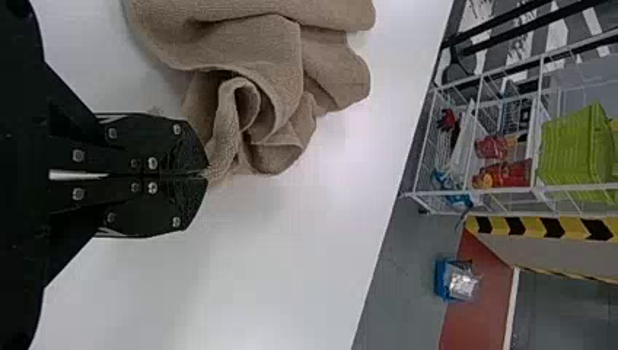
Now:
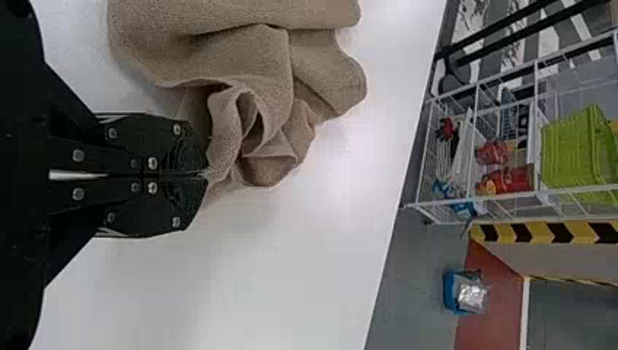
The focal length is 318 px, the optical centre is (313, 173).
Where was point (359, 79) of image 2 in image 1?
[363, 77]
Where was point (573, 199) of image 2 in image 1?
[568, 196]
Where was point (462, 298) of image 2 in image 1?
[453, 286]
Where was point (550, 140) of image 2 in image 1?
[549, 137]
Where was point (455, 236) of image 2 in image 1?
[450, 227]
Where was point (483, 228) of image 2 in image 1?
[478, 219]
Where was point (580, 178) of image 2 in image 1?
[577, 176]
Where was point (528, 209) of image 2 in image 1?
[523, 203]
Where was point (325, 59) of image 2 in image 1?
[331, 51]
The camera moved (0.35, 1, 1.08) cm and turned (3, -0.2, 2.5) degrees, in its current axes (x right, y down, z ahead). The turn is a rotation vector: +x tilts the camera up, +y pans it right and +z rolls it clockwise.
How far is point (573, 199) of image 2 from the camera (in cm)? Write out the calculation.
In image 1: (568, 196)
Lens distortion: small
Corrected for the turn = (568, 196) rotated by (-3, 0.2, -2.5) degrees = (572, 202)
Shift in y = 202 - 199 = 3 px, too small to triangulate
Depth ≈ 121.4 cm
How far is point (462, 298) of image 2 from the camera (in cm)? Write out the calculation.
In image 1: (453, 286)
Lens distortion: small
Corrected for the turn = (453, 286) rotated by (-3, 0.2, -2.5) degrees = (462, 299)
Shift in y = 299 - 298 = 1 px, too small to triangulate
Depth ≈ 180.0 cm
